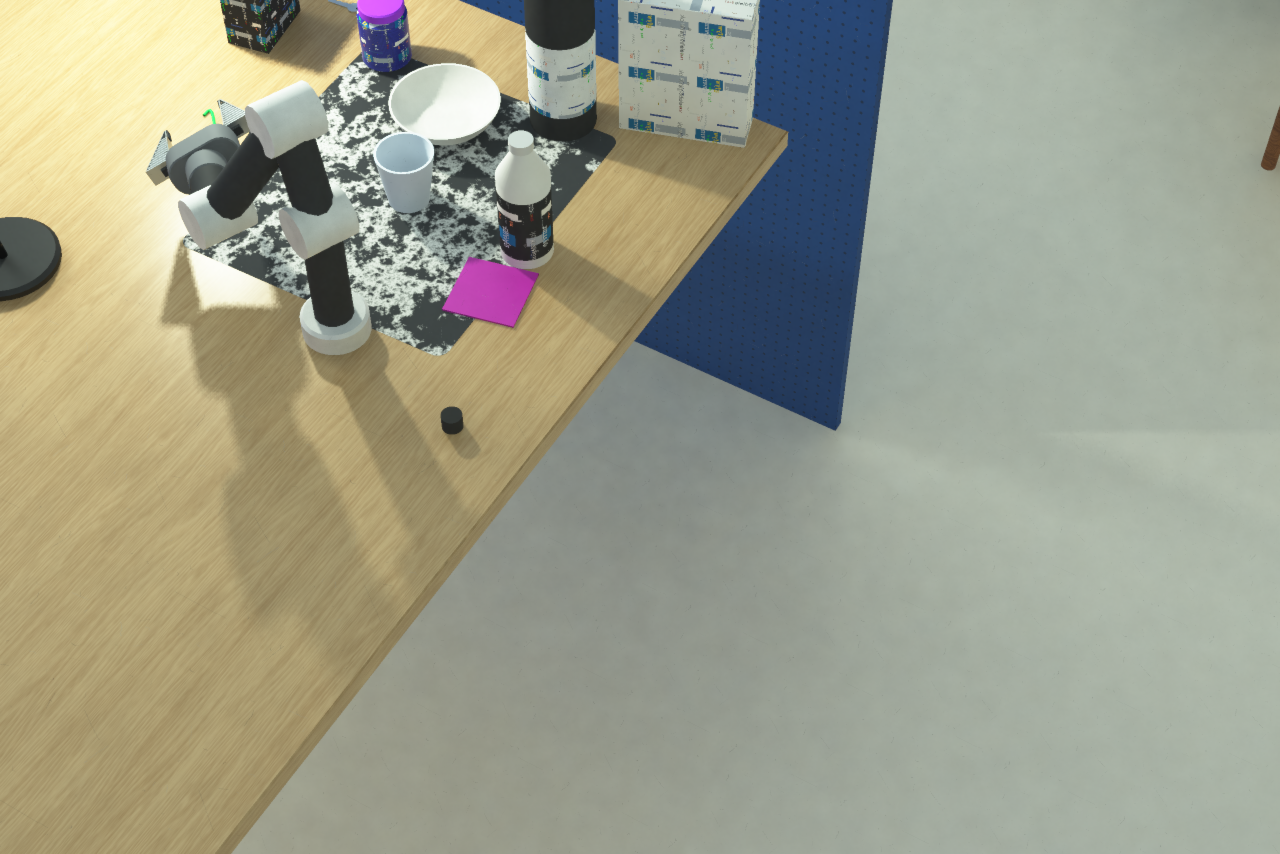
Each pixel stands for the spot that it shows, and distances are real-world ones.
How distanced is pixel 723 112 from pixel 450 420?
57.9cm

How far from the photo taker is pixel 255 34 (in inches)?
109.97

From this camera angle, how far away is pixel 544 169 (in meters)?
2.473

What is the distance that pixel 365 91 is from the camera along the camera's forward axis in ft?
9.078

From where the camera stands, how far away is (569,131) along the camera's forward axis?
2695 mm

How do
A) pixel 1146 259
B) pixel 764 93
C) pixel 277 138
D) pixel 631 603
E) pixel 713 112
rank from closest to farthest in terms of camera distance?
pixel 277 138 → pixel 713 112 → pixel 764 93 → pixel 631 603 → pixel 1146 259

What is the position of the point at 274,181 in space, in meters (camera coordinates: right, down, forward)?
(-0.468, -0.314, 2.660)

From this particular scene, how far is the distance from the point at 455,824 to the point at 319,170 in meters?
1.187

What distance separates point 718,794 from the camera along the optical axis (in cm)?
313.1

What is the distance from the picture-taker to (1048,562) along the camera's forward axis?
11.152 ft

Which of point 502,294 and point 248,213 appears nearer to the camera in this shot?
point 248,213

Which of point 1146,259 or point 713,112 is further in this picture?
point 1146,259

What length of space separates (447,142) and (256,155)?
41.6 cm

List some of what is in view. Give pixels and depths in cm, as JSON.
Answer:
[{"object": "cup", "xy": [405, 170], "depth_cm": 263.9}, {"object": "bottle", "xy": [524, 204], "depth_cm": 247.8}]

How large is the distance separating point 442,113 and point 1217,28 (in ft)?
6.919

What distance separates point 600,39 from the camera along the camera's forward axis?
3195 mm

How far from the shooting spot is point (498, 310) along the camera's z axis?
8.264ft

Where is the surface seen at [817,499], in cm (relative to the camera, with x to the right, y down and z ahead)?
(29.7, 12.1, 347.8)
